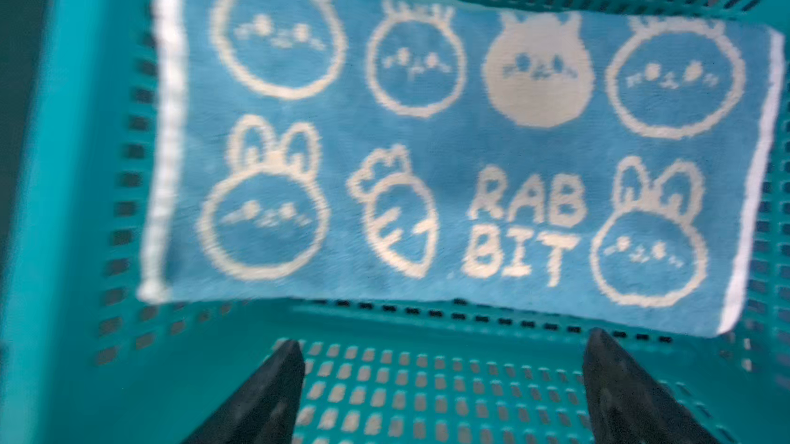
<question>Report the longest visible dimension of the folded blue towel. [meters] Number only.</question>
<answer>0.267</answer>
